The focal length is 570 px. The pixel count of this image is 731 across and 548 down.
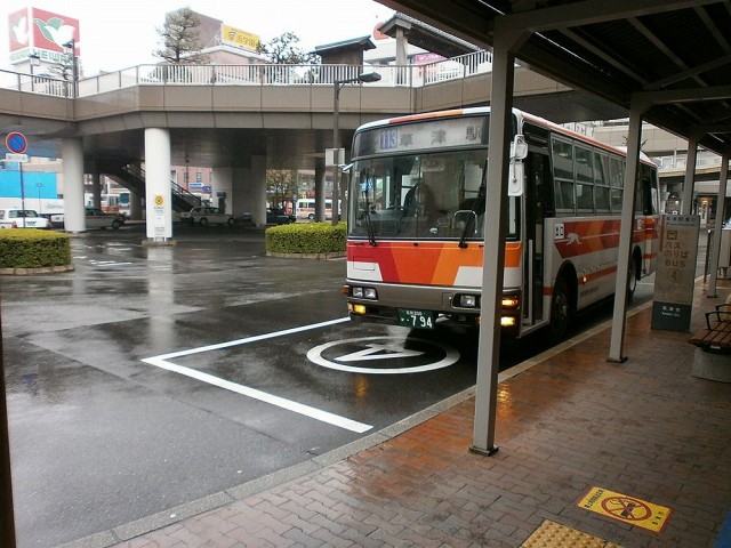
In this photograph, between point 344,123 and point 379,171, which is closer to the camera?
point 379,171

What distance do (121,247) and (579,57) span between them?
2430 centimetres

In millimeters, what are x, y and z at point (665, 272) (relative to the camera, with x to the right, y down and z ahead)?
(4537, -26, 8688)

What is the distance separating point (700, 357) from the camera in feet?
21.2

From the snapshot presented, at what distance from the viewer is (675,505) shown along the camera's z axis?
3736mm

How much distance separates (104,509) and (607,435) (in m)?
3.92

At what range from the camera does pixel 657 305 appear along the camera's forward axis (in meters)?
8.98

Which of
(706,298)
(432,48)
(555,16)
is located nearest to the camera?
(555,16)

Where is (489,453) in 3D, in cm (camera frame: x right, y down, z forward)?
(96, 139, 445)

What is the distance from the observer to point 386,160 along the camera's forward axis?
24.6 feet

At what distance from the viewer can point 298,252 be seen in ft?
70.7

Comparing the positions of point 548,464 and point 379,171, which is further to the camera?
point 379,171

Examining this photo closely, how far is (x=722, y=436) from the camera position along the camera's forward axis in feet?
15.8

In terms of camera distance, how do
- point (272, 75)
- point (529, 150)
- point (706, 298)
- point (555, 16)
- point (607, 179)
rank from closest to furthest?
point (555, 16) → point (529, 150) → point (607, 179) → point (706, 298) → point (272, 75)

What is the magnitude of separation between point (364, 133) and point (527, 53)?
3326 millimetres

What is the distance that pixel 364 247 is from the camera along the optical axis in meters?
7.53

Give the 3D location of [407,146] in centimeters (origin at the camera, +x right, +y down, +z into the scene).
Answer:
(53, -162, 732)

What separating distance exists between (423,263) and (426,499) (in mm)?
3634

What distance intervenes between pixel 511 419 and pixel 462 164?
3.15m

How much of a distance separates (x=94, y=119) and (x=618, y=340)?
92.1 ft

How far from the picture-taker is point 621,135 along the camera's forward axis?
49.9 metres

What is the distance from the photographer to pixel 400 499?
379cm

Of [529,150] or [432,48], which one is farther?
[432,48]
